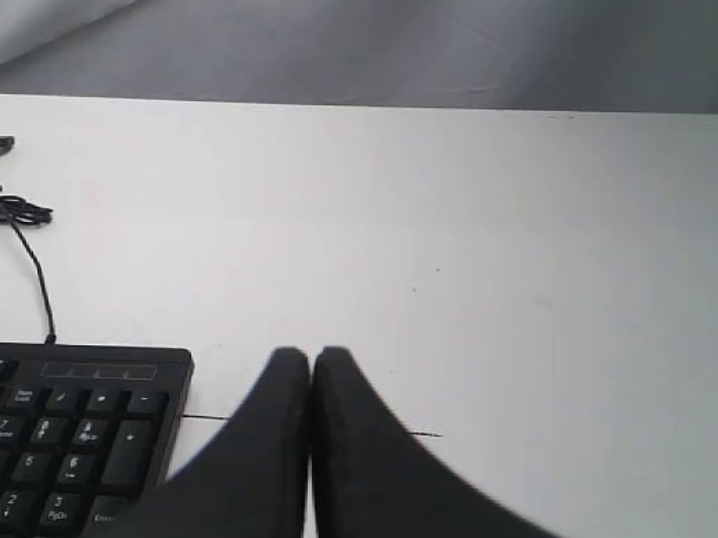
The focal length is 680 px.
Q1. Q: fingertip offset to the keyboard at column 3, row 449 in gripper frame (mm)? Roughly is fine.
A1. You'd move 130 mm to the left, 117 mm down and 151 mm forward.

